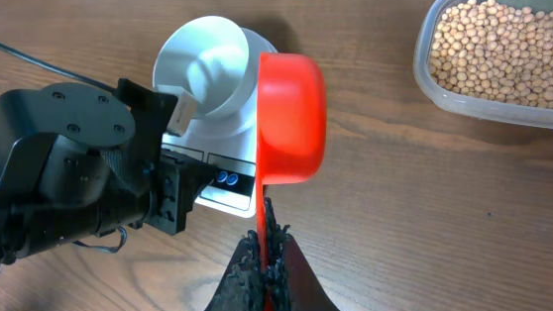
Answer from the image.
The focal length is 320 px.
Q: the depth at the spot at pixel (57, 120)?
1. 300 mm
2. 525 mm
3. 99 mm
4. 172 mm
A: 4
Q: Depth estimate for the spot at pixel (103, 78), please.
1. 502 mm
2. 2141 mm
3. 1037 mm
A: 1
Q: The spot at pixel (135, 109) closer than 200 mm to the lens?
1. Yes
2. No
A: 2
Q: Can you tell how much farther the camera is from the spot at pixel (387, 131) than from the spot at pixel (116, 141)?
1. 157 mm
2. 288 mm
A: 1
Q: If I drew a straight line from the spot at pixel (238, 226) to the spot at pixel (387, 131), how long would it be?
1. 118 mm
2. 197 mm
A: 2
